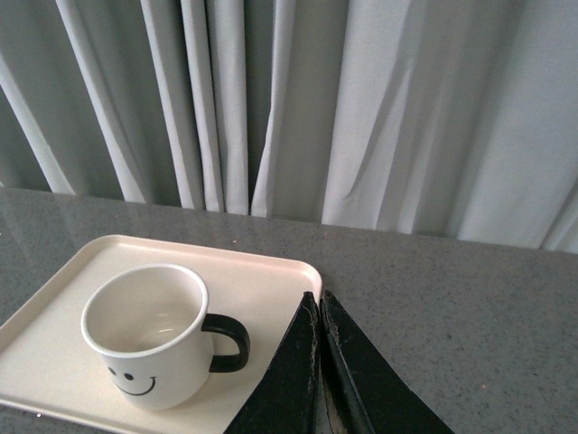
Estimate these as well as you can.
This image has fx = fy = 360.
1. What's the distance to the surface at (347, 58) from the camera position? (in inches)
15.0 in
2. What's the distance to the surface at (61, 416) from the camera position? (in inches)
11.4 in
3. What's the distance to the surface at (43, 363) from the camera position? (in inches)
13.1 in
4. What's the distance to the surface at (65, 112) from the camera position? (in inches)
21.0 in
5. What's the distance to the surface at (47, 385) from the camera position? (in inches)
12.4 in
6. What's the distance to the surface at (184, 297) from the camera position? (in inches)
12.8 in
